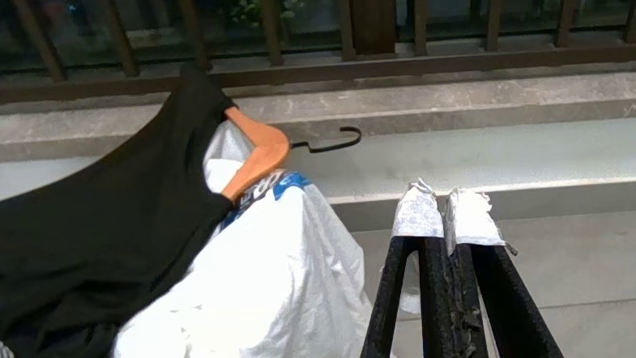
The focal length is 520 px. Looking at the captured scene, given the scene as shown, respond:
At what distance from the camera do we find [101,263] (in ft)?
1.943

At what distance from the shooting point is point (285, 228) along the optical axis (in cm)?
53.9

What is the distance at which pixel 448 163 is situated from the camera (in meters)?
1.022

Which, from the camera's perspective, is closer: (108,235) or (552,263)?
(108,235)

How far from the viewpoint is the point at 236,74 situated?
3.297 feet

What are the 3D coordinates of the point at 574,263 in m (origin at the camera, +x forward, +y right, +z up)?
(0.950, 0.500, -0.163)

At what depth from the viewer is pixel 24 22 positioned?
996mm

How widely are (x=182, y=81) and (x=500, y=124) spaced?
54.4 cm

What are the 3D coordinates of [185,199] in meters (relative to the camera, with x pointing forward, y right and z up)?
(0.676, -0.158, -0.027)

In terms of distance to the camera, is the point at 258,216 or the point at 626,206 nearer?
the point at 258,216

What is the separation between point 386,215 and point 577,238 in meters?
0.396

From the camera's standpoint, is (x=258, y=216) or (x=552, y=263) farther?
(x=552, y=263)

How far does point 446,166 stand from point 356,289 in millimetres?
458

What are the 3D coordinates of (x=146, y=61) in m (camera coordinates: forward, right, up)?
(1.050, -0.310, 0.215)

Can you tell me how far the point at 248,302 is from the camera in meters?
0.525

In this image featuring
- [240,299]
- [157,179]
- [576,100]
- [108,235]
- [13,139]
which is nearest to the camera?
[240,299]

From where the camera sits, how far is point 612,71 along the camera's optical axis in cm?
93.8

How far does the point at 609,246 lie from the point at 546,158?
22.0cm

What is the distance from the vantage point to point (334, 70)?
3.243 ft

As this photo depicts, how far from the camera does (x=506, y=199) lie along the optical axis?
1043 mm

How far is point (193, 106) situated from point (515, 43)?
1.896 ft

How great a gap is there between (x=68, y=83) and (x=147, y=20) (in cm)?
18.7

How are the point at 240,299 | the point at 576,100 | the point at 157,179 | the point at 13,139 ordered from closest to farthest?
the point at 240,299, the point at 157,179, the point at 576,100, the point at 13,139
